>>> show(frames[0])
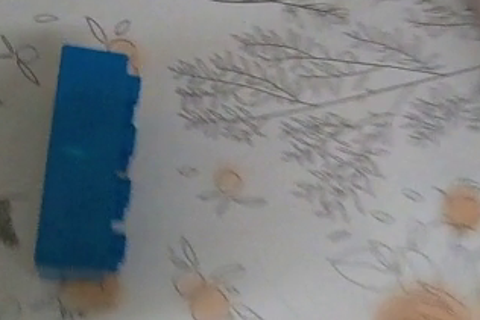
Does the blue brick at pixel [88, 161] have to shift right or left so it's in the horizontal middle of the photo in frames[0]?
right
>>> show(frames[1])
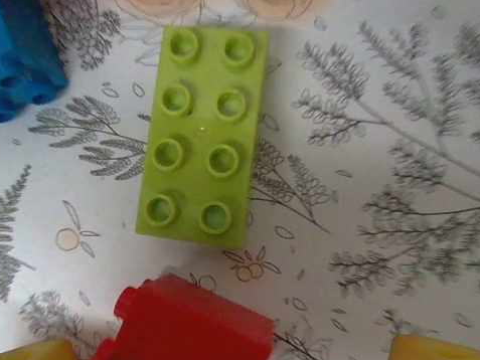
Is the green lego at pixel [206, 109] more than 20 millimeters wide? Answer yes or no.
yes
